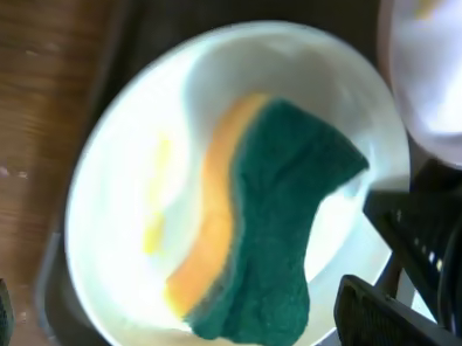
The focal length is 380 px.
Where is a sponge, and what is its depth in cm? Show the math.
Location: (281, 159)
Edges: (219, 336), (304, 112)
Span in the image = √((304 − 219)² + (336 − 112)²) = 240 px
Real span ≈ 11.2 cm
Distance = focal length × real span / span in the image = 380 × 11.2 / 240 = 17.7 cm
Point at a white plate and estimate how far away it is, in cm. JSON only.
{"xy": [281, 59], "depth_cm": 19.5}
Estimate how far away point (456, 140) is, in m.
0.24
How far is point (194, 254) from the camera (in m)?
0.20
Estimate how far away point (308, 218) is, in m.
0.18
